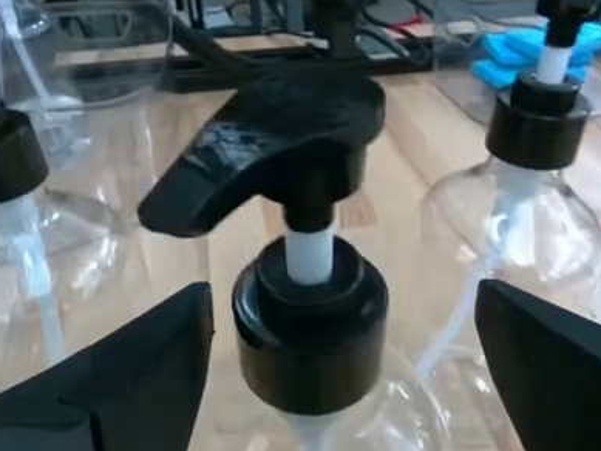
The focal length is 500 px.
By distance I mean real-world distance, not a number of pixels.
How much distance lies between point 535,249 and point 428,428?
80mm

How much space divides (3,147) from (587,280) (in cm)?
19.9

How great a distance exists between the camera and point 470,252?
0.18 meters

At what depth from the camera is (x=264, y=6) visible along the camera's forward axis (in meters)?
2.64

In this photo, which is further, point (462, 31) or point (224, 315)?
point (462, 31)

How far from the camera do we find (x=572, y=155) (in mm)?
166

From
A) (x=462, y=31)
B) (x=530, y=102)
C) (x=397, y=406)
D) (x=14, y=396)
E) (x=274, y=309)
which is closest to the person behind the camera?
(x=14, y=396)

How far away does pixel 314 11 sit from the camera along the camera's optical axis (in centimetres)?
57.1

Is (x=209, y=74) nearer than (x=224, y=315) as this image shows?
No

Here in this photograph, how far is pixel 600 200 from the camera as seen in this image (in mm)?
396

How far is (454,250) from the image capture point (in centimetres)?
18.8

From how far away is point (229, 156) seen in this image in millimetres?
65

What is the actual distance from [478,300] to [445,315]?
20.9 cm

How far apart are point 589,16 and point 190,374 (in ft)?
0.48

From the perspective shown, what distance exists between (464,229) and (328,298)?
111 mm

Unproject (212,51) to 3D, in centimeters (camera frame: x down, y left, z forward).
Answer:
(-19.2, 9.7, 55.8)

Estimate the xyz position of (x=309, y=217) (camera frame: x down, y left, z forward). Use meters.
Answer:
(-0.001, -0.002, 0.081)

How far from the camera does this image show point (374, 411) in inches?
4.67

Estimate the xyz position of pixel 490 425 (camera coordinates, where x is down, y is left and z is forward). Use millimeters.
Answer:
(100, -95, 249)

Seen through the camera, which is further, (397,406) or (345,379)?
(397,406)

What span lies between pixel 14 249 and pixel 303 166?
13.5 cm

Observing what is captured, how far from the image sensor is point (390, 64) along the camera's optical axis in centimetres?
59.3

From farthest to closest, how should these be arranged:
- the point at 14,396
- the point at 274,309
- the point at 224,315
the point at 224,315
the point at 274,309
the point at 14,396
